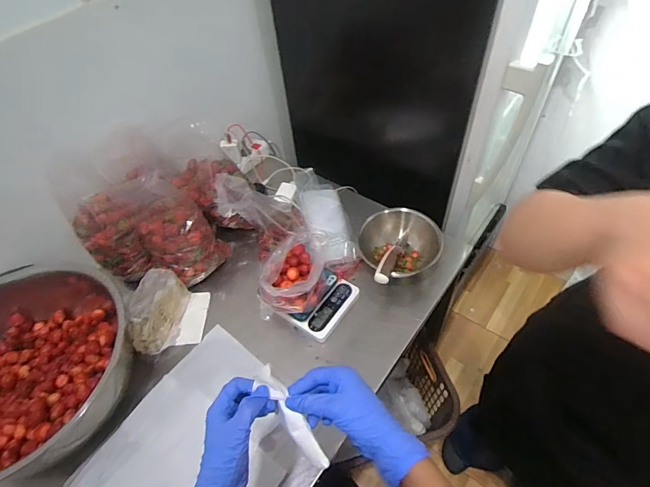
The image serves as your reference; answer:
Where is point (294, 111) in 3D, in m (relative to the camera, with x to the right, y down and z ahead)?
(-0.082, -0.352, 1.039)

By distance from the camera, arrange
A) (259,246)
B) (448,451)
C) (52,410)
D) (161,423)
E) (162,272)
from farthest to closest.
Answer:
1. (448,451)
2. (259,246)
3. (162,272)
4. (161,423)
5. (52,410)

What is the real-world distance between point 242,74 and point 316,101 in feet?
0.658

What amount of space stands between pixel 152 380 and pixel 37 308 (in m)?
0.313

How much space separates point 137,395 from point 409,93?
907 millimetres

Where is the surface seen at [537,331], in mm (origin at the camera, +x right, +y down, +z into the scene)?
(648, 269, 1188)

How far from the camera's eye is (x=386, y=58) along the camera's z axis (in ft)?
3.096

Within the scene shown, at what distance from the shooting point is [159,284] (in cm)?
75.3

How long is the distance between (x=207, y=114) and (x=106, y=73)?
274 millimetres

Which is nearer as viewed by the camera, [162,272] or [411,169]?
[162,272]

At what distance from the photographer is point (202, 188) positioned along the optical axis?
2.686ft

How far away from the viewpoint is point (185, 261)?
0.788 meters

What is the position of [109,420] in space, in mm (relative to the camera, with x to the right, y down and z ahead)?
(-370, 304, 668)

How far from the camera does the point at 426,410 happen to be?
119.9 centimetres

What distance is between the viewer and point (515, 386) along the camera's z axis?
1210 mm

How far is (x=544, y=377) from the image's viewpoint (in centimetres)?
117.4

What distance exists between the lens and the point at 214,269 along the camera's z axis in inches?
32.88

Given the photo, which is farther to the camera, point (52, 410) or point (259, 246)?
point (259, 246)

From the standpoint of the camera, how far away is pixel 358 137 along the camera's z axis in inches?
42.64

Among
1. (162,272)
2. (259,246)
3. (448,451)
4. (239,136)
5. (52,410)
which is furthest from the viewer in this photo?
(448,451)

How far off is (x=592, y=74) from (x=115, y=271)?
126.2 centimetres

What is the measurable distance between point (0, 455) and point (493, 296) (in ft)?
4.953

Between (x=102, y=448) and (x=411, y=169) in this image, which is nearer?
(x=102, y=448)
